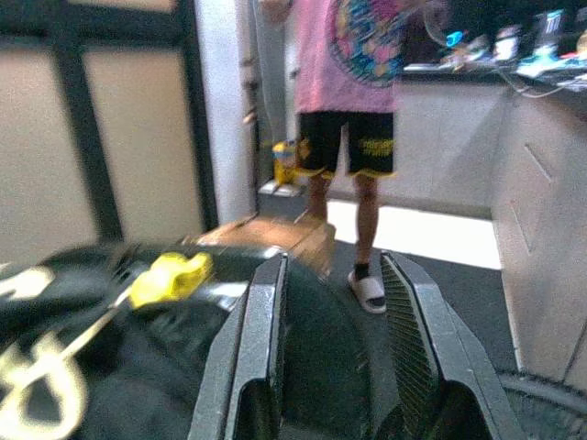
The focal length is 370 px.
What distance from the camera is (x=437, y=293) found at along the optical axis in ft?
0.281

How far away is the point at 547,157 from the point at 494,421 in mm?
1324

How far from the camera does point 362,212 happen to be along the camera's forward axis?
1391mm

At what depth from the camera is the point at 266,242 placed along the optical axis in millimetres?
1023

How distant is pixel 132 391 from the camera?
193 mm

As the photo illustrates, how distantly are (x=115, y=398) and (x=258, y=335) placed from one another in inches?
5.89

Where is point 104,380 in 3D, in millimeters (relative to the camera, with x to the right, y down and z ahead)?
(-94, 83, 188)

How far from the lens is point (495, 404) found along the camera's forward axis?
64 millimetres

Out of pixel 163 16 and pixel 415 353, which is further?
pixel 163 16

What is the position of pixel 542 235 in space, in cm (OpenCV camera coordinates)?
(72.3, 5.5, 107.5)

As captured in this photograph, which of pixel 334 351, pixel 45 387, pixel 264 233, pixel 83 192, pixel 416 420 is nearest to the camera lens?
pixel 416 420

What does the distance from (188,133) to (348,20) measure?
1.900 ft

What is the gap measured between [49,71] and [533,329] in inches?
53.00

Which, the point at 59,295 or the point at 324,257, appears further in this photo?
the point at 324,257

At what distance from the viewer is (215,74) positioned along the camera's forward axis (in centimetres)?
110.8

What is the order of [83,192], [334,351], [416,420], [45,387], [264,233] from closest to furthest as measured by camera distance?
[416,420] → [45,387] → [334,351] → [83,192] → [264,233]

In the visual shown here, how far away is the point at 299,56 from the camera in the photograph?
48.02 inches

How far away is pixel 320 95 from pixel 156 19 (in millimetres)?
502

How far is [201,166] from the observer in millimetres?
1124

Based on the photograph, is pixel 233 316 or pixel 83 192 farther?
pixel 83 192

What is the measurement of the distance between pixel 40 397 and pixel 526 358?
121.4cm

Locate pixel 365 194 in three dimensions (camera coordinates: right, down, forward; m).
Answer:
(0.265, -0.077, 1.354)

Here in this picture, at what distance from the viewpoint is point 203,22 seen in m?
1.028
